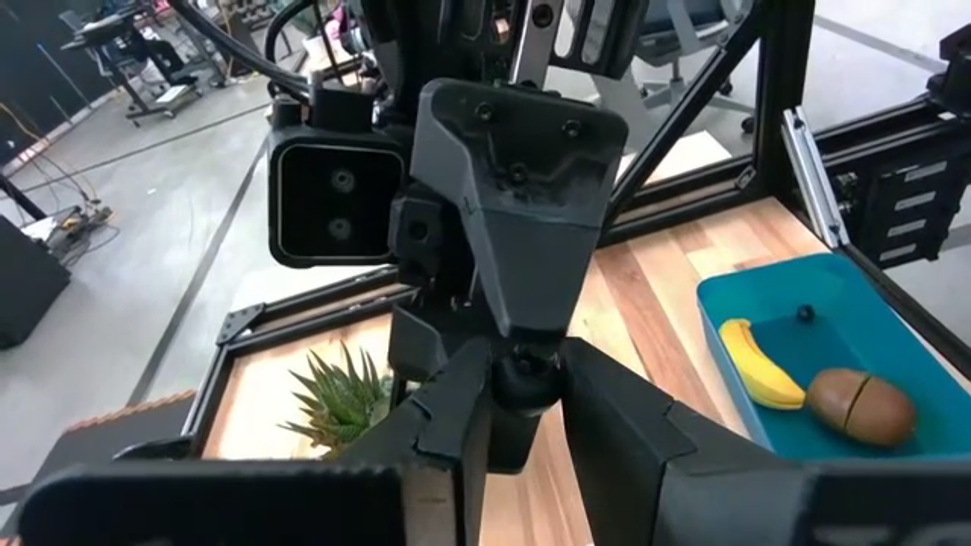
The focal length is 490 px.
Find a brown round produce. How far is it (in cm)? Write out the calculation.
Position in the image: (854, 401)
Edge pixels: (848, 435), (877, 378)
Size in the image = sqrt((877 - 848)**2 + (435 - 378)**2) = 64 px
True size ~ 4.8 cm
Distance = focal length * true size / size in the image = 490 * 4.8 / 64 = 36.8 cm
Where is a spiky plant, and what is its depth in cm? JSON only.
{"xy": [345, 401], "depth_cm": 43.5}
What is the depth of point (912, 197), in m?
0.628
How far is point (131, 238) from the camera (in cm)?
344.5
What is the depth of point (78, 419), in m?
2.123
